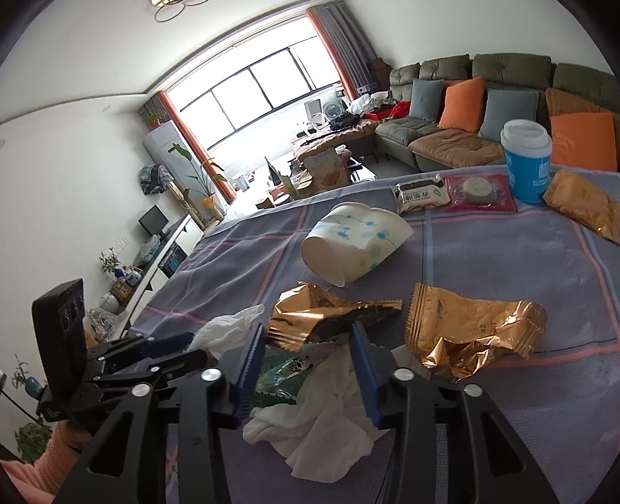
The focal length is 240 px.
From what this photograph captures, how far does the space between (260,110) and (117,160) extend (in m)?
2.956

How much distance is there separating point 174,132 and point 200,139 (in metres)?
1.631

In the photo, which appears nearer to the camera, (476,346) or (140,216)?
(476,346)

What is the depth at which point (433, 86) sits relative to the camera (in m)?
1.390

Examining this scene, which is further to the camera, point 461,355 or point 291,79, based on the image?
point 291,79

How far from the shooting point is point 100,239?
5.472 ft

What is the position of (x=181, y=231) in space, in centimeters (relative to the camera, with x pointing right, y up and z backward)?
(-144.7, 25.1, -246.9)

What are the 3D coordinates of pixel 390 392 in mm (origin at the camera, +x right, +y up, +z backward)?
(26, -45, -67)

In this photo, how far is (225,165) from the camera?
4.097 metres

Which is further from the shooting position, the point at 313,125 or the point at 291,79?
the point at 291,79

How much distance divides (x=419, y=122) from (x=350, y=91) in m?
1.884

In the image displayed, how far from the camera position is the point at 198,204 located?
10.194 feet

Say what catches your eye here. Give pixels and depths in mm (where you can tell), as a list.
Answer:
- gold packet (582, 203)
- green wrapper (281, 374): 138 mm
- blue lidded cup (527, 164)
- tipped white paper cup (353, 243): 187 mm
- white tissue (320, 426): 106 mm

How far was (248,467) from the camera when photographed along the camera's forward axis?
110mm

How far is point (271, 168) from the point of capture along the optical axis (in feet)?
5.328

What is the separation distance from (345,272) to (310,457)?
0.134m

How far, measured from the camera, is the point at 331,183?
1091 mm

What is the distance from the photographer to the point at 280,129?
429.1cm
